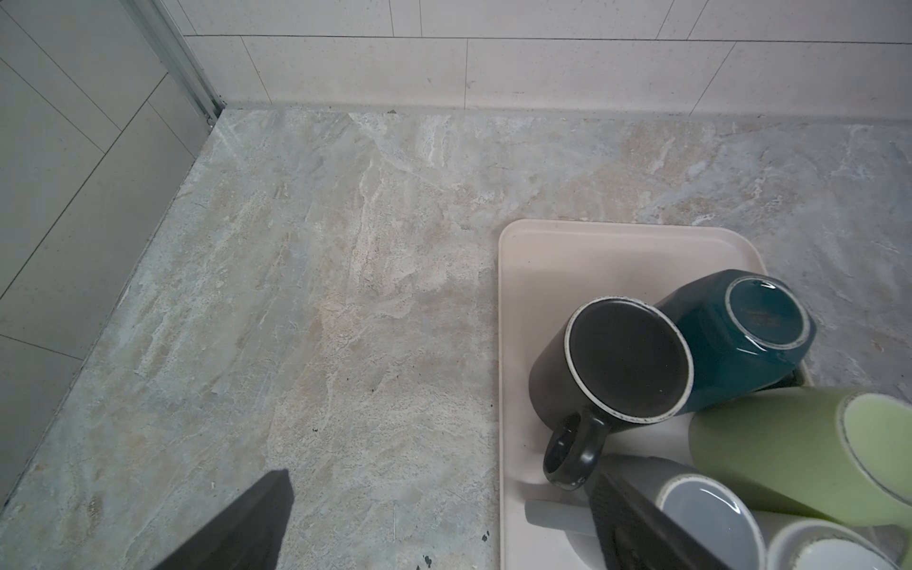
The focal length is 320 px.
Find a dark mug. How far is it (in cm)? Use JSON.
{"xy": [742, 319], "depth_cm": 19.1}
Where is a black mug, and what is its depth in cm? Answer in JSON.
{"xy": [612, 371], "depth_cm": 19.6}
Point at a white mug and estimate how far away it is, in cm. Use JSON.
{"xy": [805, 543], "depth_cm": 17.5}
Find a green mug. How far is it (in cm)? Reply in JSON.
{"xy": [809, 452], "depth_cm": 18.2}
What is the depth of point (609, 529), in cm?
8.2
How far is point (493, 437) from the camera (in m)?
0.271
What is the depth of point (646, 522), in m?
0.070
